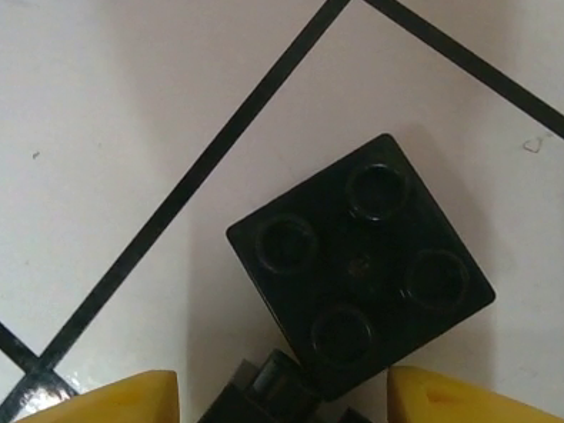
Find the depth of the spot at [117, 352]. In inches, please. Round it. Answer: 4 in
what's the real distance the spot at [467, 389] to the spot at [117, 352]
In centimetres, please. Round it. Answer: 6 cm
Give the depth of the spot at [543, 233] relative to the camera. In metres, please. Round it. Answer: 0.11 m
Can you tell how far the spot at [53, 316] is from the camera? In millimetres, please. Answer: 110 mm
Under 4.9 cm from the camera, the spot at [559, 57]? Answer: nope
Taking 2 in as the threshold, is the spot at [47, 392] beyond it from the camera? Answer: yep
